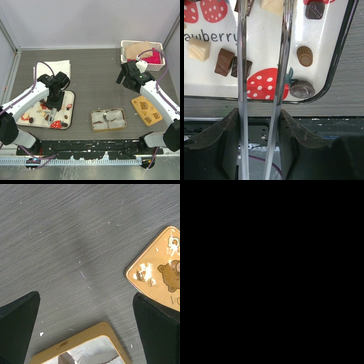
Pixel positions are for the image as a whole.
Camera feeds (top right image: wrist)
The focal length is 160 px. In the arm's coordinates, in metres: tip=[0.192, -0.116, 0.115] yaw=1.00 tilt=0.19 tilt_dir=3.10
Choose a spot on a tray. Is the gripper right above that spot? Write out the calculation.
Tray: pixel (214, 81)
Where the gripper would land: (266, 56)
Offset right in the image ≈ -0.085 m
Offset up in the image ≈ -0.051 m
Image right, in the arm's axes = (cos(yaw), sin(yaw)) = (cos(1.00), sin(1.00)) = (0.540, 0.841)
Image up, in the arm's axes = (-sin(yaw), cos(yaw)) = (-0.841, 0.540)
Move = offset right × image right + offset up × image up = -0.085 × (0.540, 0.841) + (-0.051) × (-0.841, 0.540) = (-0.003, -0.099) m
Goal = tip + move = (0.192, -0.116) + (-0.003, -0.099) = (0.189, -0.215) m
Distance to move = √((-0.003)² + (-0.099)²) = 0.099 m
Lined up (within 0.02 m)? 0.099 ≥ 0.02, so no
